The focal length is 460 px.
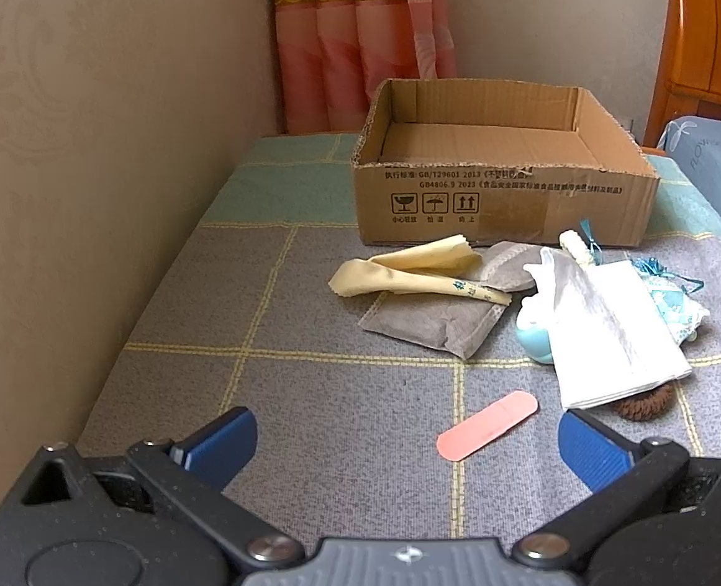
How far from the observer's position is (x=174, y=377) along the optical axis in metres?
0.304

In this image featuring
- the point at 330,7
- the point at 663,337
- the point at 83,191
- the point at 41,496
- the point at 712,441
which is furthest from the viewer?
the point at 330,7

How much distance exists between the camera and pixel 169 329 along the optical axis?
340 millimetres

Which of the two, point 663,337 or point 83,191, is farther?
point 83,191

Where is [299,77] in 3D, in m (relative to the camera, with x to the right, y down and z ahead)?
(-0.115, -0.382, 0.756)

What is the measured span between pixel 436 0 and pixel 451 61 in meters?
0.145

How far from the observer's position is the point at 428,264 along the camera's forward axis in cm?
32.5

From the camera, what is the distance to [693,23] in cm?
75.6

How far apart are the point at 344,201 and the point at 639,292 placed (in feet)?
0.929

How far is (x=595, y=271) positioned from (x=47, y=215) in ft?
1.239

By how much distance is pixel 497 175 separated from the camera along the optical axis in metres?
0.330

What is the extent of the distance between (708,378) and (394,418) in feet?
0.730

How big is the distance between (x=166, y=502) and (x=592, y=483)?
0.341ft

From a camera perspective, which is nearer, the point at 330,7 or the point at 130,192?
the point at 130,192

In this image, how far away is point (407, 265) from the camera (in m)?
0.323

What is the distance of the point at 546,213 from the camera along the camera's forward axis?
345 mm

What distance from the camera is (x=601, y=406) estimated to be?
0.251m

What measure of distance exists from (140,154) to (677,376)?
0.458 m

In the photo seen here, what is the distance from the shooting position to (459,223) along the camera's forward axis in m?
0.364

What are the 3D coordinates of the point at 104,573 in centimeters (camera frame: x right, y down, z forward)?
(-3.7, 3.9, 4.9)

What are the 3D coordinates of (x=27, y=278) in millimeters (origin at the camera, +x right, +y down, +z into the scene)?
(-215, -10, 240)

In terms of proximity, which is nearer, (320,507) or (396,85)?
(320,507)

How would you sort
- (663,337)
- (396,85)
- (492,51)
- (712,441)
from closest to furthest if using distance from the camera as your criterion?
(712,441), (663,337), (396,85), (492,51)
